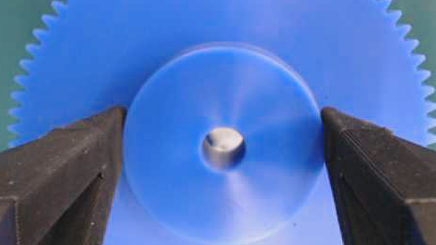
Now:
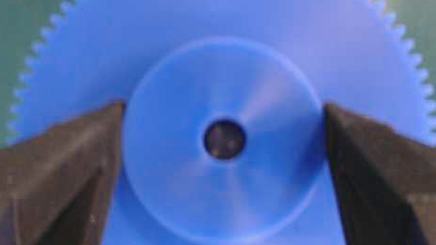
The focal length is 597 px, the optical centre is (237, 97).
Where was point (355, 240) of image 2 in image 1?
on the gripper
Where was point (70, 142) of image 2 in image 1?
on the gripper
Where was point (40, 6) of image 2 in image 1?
hidden
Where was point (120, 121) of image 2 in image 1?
moved
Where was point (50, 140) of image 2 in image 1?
on the gripper
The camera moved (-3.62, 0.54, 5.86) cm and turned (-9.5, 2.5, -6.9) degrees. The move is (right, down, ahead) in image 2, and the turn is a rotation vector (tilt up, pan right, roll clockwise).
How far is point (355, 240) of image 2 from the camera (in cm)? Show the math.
Same point in image 1: it moves with the camera, so can't triangulate
Estimated depth ≈ 12.4 cm
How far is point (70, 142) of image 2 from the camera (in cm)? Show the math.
Same point in image 1: it moves with the camera, so can't triangulate
Estimated depth ≈ 11.8 cm
